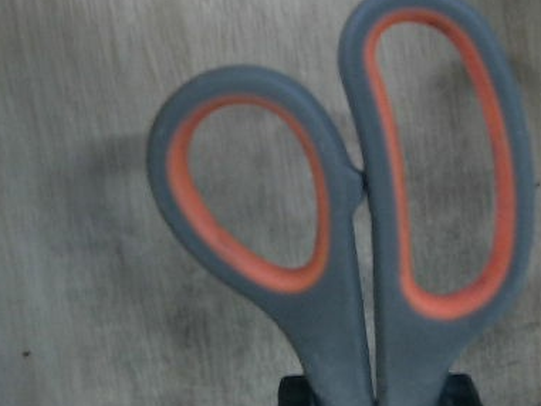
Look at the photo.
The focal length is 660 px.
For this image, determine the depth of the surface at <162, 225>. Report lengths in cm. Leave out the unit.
18
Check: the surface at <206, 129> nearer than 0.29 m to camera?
yes
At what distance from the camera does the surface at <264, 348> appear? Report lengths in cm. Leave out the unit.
18
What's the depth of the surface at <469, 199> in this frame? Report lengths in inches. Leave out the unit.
7
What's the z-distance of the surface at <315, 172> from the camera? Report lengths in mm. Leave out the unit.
136
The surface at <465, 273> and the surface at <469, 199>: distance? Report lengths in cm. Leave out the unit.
2
